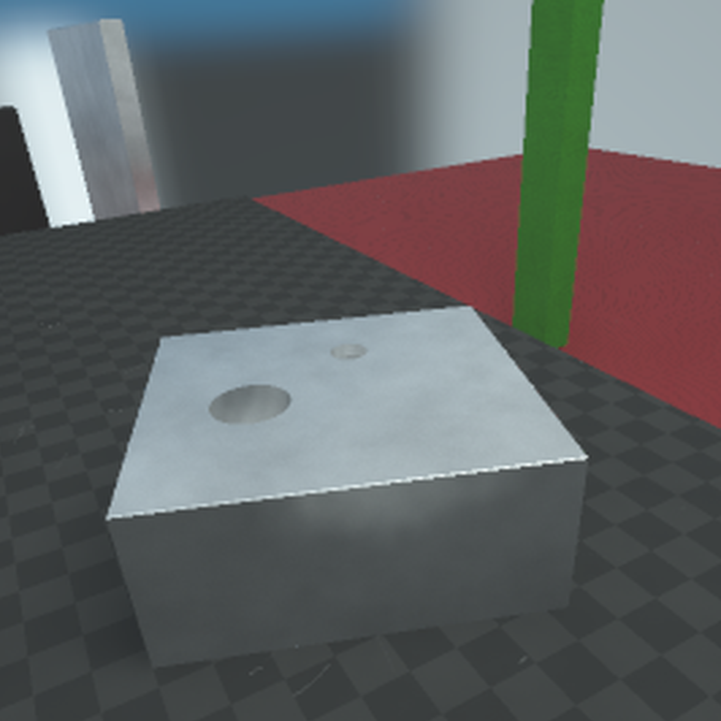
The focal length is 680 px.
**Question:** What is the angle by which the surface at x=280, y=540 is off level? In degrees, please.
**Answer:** 90

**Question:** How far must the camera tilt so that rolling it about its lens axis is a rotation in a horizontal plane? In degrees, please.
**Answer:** 65

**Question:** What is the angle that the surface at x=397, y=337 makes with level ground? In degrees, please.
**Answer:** 0

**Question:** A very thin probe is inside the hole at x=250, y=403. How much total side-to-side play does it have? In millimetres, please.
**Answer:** 35

